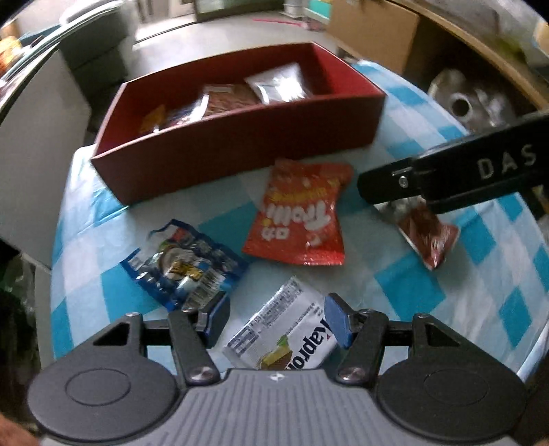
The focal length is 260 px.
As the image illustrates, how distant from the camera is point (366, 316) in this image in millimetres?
97

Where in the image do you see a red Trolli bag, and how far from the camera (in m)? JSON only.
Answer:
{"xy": [302, 213], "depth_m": 0.202}

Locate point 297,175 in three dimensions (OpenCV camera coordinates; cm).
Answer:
(1.9, -5.7, 22.3)

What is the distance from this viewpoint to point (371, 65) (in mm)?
373

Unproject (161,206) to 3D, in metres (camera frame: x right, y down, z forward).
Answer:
(-0.111, -0.032, 0.228)

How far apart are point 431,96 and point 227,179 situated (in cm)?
48.5

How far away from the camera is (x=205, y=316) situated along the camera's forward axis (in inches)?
4.08

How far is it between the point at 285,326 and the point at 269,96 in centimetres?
22.9

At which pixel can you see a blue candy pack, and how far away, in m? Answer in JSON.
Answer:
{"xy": [185, 268], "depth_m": 0.184}

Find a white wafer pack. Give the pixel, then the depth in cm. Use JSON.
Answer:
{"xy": [285, 333], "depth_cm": 16.0}

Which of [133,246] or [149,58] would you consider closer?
[133,246]

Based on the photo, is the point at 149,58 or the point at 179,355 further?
the point at 149,58

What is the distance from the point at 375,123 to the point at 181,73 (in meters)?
0.256

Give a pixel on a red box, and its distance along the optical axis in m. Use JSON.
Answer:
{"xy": [220, 151], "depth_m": 0.211}

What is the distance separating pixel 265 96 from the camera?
249 mm

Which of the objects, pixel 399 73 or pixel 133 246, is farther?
pixel 399 73

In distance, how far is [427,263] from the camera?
0.189m

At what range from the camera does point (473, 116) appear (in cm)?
38.7

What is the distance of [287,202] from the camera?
209 mm

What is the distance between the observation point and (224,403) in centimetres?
4.9

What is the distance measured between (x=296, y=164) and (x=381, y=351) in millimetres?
190
